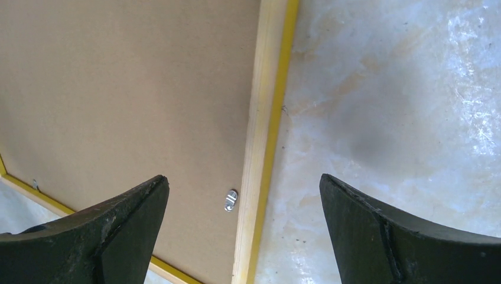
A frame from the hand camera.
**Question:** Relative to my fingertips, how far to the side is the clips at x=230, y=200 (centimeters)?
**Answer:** left 1.3 centimeters

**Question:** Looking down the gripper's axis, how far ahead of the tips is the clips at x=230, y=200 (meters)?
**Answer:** approx. 0.025 meters

